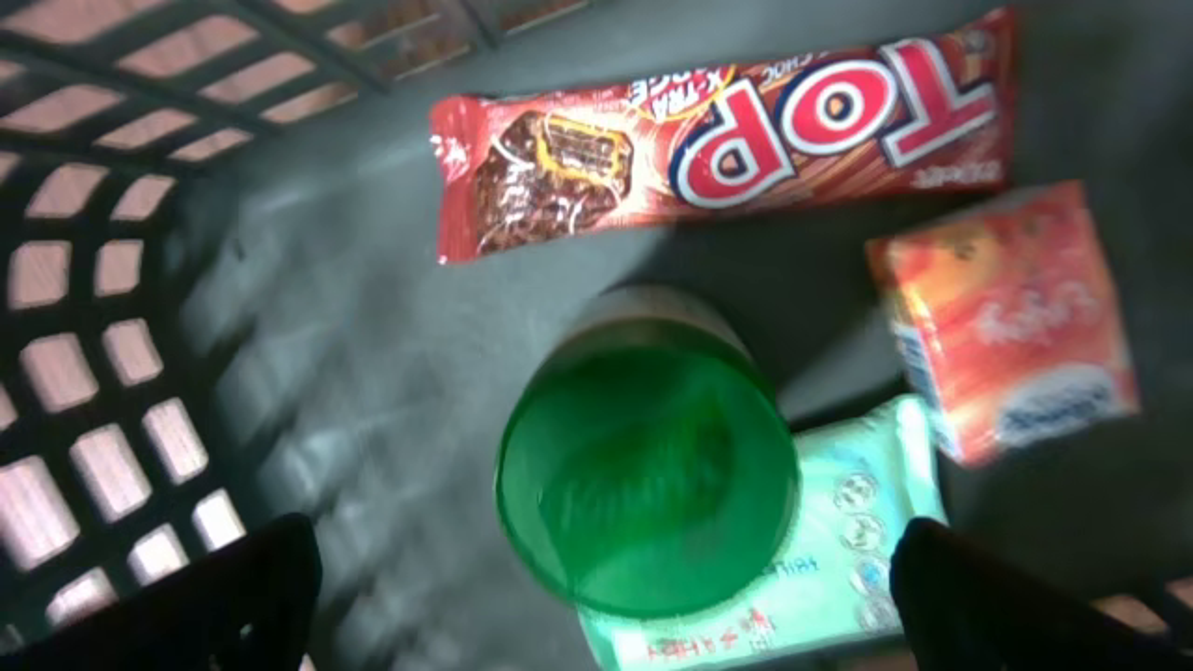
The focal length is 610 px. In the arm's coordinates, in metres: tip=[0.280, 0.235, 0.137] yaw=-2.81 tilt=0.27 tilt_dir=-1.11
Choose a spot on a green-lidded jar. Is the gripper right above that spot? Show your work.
Green-lidded jar: at (644, 476)
Going straight down, the gripper lands at: (602, 470)
Offset right in the image ≈ 0.008 m
Offset up in the image ≈ -0.001 m
Image right, in the arm's axes = (cos(yaw), sin(yaw)) = (cos(-2.81), sin(-2.81)) = (-0.946, -0.326)
Image up, in the arm's axes = (-sin(yaw), cos(yaw)) = (0.326, -0.946)
Move = offset right × image right + offset up × image up = 0.008 × (-0.946, -0.326) + (-0.001) × (0.326, -0.946) = (-0.008, -0.002) m
New position = tip + move = (0.280, 0.235) + (-0.008, -0.002) = (0.272, 0.233) m
Distance to move = √((-0.008)² + (-0.002)²) = 0.008 m
Lined up (within 0.02 m)? 0.008 < 0.02, so yes
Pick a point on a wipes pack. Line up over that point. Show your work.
Wipes pack: at (858, 504)
Going straight down, the gripper lands at: (602, 470)
Offset right in the image ≈ 0.079 m
Offset up in the image ≈ -0.036 m
Image right, in the arm's axes = (cos(yaw), sin(yaw)) = (cos(-2.81), sin(-2.81)) = (-0.946, -0.326)
Image up, in the arm's axes = (-sin(yaw), cos(yaw)) = (0.326, -0.946)
Move = offset right × image right + offset up × image up = 0.079 × (-0.946, -0.326) + (-0.036) × (0.326, -0.946) = (-0.086, 0.008) m
New position = tip + move = (0.280, 0.235) + (-0.086, 0.008) = (0.194, 0.243) m
Distance to move = √((-0.086)² + 0.008²) = 0.086 m
Lined up to begin with (within 0.02 m)? 0.086 ≥ 0.02, so no
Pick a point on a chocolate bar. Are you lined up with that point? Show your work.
Chocolate bar: at (727, 140)
Going straight down, the gripper lands at: (602, 470)
Offset right in the image ≈ 0.034 m
Offset up in the image ≈ 0.075 m
Image right, in the arm's axes = (cos(yaw), sin(yaw)) = (cos(-2.81), sin(-2.81)) = (-0.946, -0.326)
Image up, in the arm's axes = (-sin(yaw), cos(yaw)) = (0.326, -0.946)
Move = offset right × image right + offset up × image up = 0.034 × (-0.946, -0.326) + 0.075 × (0.326, -0.946) = (-0.008, -0.082) m
New position = tip + move = (0.280, 0.235) + (-0.008, -0.082) = (0.272, 0.153) m
Distance to move = √((-0.008)² + (-0.082)²) = 0.082 m
Lined up (within 0.02 m)? 0.082 ≥ 0.02, so no
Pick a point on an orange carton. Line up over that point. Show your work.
Orange carton: at (1007, 317)
Going straight down, the gripper lands at: (602, 470)
Offset right in the image ≈ 0.113 m
Offset up in the image ≈ 0.025 m
Image right, in the arm's axes = (cos(yaw), sin(yaw)) = (cos(-2.81), sin(-2.81)) = (-0.946, -0.326)
Image up, in the arm's axes = (-sin(yaw), cos(yaw)) = (0.326, -0.946)
Move = offset right × image right + offset up × image up = 0.113 × (-0.946, -0.326) + 0.025 × (0.326, -0.946) = (-0.099, -0.060) m
New position = tip + move = (0.280, 0.235) + (-0.099, -0.060) = (0.181, 0.175) m
Distance to move = √((-0.099)² + (-0.060)²) = 0.116 m
Lined up to begin with (within 0.02 m)? 0.116 ≥ 0.02, so no
